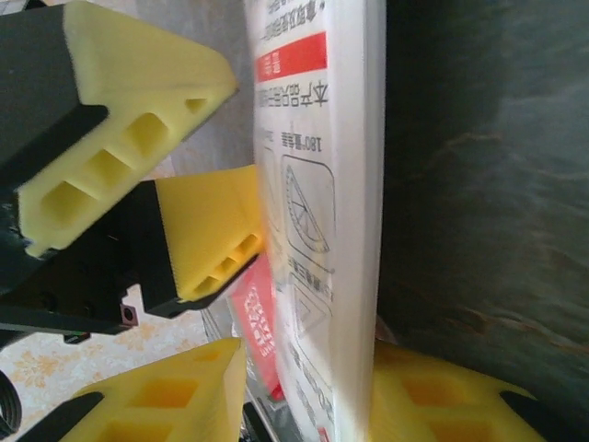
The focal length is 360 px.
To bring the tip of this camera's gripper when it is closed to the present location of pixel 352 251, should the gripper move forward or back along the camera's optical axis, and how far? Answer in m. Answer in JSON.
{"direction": "back", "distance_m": 0.027}

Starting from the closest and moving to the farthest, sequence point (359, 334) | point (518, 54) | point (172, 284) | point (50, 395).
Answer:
point (518, 54)
point (359, 334)
point (172, 284)
point (50, 395)

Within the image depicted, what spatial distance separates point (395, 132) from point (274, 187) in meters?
0.039

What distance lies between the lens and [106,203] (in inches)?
3.40

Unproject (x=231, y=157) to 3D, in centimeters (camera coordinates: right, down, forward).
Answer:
(-3.7, -3.3, 20.0)

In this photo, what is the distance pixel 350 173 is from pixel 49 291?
0.324ft

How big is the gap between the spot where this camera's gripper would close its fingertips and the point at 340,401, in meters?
0.016

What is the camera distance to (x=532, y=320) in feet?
0.202

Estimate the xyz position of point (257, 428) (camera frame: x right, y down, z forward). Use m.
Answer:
(-0.037, 0.191, 0.323)

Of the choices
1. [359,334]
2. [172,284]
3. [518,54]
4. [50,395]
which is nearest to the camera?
[518,54]

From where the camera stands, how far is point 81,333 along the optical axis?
0.411 feet

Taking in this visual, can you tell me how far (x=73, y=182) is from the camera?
7.9cm

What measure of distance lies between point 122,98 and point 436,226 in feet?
0.231

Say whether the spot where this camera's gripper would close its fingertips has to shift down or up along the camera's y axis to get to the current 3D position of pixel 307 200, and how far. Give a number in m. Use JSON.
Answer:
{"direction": "up", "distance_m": 0.039}

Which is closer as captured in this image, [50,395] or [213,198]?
[213,198]

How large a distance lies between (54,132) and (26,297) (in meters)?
0.055

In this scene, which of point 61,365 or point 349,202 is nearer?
point 349,202

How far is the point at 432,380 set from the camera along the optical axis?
2.79 inches

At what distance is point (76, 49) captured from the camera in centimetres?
7.6

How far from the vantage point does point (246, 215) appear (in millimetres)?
145

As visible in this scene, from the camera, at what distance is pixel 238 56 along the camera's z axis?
0.494ft

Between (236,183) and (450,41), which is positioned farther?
(236,183)

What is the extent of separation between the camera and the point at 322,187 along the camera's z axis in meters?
0.072

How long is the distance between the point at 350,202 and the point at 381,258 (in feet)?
0.125

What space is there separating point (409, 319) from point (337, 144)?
5.3 cm

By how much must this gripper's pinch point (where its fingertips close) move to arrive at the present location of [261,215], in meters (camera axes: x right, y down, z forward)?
(-0.014, -0.036, 0.042)

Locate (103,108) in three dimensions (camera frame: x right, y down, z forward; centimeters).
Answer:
(-3.9, -2.2, 7.2)
